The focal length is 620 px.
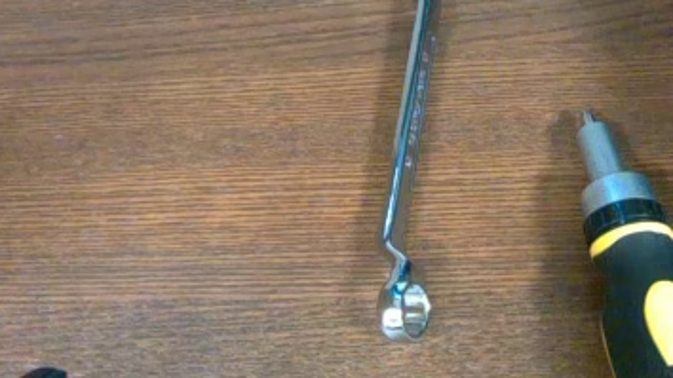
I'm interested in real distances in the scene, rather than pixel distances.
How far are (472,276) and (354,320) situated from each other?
4.0cm

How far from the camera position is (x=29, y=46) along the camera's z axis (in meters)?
0.273

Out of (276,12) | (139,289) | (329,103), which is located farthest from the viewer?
(276,12)

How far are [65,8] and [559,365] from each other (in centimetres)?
25.3

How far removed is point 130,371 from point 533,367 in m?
0.124

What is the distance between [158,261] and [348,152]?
0.251 feet

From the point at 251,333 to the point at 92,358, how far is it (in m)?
0.052

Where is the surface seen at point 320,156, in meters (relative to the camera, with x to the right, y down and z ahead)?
(-0.006, -0.012, 0.227)

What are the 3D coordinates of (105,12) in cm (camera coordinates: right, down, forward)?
(-10.2, -7.9, 27.8)

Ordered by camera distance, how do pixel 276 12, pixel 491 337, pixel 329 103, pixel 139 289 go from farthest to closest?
1. pixel 276 12
2. pixel 329 103
3. pixel 139 289
4. pixel 491 337

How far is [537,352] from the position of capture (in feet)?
0.604

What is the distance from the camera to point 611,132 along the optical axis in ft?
0.679

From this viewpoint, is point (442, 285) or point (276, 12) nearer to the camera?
point (442, 285)

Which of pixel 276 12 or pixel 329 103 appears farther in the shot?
pixel 276 12

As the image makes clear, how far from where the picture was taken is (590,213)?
18.7 centimetres

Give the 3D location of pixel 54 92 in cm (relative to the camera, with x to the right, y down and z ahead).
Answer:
(-11.5, -4.0, 25.8)

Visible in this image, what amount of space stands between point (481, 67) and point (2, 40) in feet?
0.681

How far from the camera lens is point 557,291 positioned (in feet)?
0.630

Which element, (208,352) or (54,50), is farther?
(54,50)

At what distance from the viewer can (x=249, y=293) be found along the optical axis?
205 mm

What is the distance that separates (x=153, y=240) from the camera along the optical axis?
0.719ft

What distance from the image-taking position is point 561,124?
22.1 centimetres

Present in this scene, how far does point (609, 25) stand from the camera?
0.790 feet
